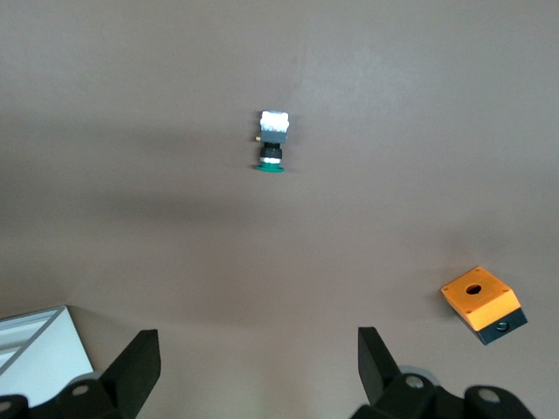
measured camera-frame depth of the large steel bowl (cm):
No large steel bowl visible.
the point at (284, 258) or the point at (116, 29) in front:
point at (116, 29)
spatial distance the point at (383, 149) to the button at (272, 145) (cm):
15.4
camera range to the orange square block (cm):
47.5
